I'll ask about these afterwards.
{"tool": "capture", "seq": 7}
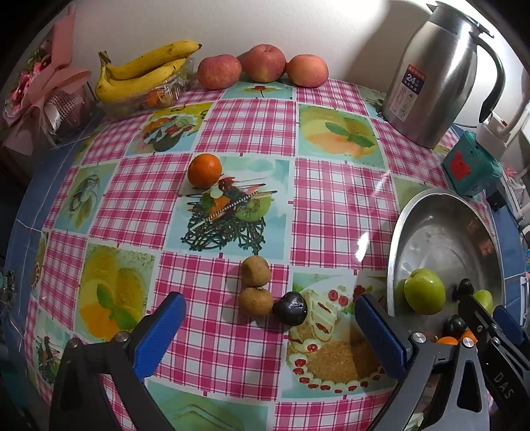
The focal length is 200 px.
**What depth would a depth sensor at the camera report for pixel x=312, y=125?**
The camera is 24.5cm from pixel x=312, y=125.

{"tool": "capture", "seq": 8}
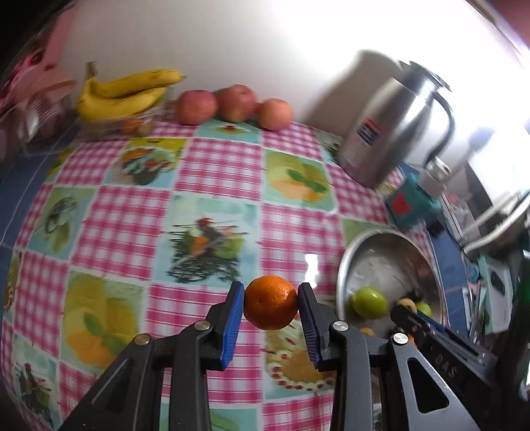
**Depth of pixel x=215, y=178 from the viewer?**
Maybe 27.8cm.

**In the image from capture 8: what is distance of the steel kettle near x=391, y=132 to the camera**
It's roughly 27.1cm from the lens.

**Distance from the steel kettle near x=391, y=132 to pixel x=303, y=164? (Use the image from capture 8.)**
Somewhere around 17.2cm.

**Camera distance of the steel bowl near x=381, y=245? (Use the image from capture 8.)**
Maybe 28.7cm.

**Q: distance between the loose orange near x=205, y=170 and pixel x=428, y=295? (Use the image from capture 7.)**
Somewhere around 24.1cm.

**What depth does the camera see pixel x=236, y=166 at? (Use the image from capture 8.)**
29.7cm, roughly.

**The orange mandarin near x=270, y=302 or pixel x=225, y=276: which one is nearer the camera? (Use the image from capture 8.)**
the orange mandarin near x=270, y=302

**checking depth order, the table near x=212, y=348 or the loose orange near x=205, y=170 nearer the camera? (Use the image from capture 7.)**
The table is in front.

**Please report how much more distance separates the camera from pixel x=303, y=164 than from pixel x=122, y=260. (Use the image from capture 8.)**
15.2cm behind.

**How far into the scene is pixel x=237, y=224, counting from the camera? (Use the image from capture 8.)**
About 25.5cm from the camera.

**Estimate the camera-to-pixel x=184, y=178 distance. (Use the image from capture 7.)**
The depth is 21.5cm.

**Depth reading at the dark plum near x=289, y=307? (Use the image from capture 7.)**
Roughly 14.6cm from the viewpoint.

